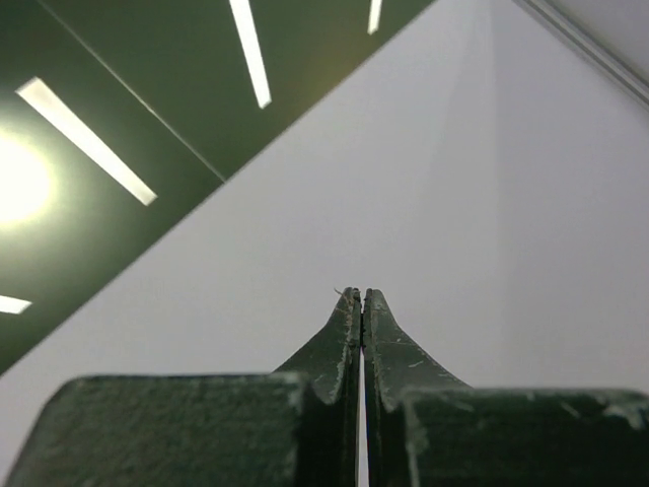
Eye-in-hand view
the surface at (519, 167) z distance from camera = 0.740 m.
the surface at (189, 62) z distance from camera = 1.033 m.
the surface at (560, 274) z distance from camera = 0.695 m.
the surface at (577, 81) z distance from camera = 0.780 m.
